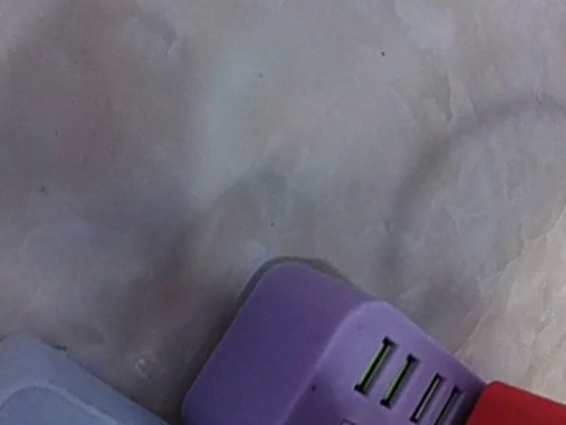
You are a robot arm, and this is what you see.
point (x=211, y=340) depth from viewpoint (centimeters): 13
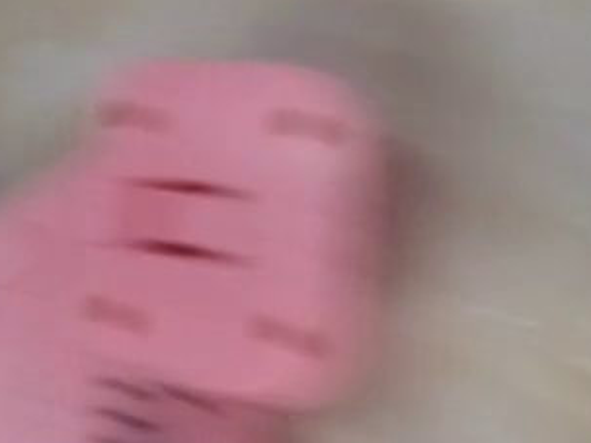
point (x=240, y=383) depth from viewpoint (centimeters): 18
